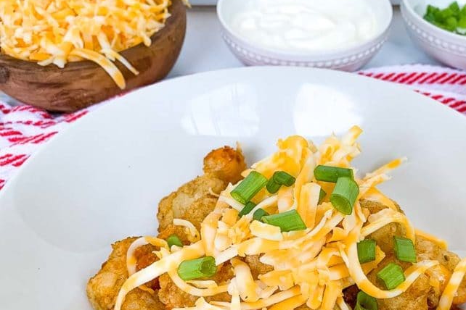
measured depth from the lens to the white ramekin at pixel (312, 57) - 52 cm
